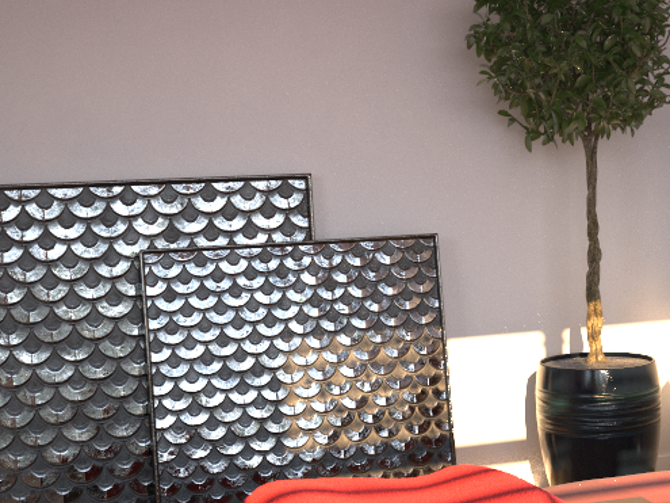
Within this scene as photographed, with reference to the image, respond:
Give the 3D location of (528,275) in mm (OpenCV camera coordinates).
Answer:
(730, 92, 4479)

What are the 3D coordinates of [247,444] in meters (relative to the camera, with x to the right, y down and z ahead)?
(-0.29, 0.64, 3.99)

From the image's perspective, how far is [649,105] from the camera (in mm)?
4093

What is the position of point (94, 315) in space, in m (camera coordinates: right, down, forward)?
(-0.78, 0.21, 4.00)

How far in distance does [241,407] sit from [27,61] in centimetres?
132

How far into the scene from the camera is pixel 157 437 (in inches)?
155

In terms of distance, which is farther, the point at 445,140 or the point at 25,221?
the point at 445,140

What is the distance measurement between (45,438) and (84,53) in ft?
4.14

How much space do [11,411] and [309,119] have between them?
54.7 inches

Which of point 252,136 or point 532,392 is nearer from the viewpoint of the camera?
point 252,136

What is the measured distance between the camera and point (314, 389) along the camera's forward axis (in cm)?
406

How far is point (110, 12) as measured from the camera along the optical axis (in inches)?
160

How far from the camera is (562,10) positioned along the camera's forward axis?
3.98 m

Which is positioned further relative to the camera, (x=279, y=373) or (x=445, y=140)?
(x=445, y=140)

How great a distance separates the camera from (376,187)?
4.32m

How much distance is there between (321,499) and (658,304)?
9.20ft

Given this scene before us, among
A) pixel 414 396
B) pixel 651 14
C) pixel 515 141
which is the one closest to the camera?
pixel 651 14

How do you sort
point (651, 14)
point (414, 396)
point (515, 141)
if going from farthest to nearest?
point (515, 141)
point (414, 396)
point (651, 14)

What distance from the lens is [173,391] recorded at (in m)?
3.96

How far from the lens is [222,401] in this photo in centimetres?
399

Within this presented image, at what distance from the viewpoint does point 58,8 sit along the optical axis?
13.2 feet

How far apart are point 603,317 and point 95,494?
1818 millimetres

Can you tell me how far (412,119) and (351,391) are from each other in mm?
1009
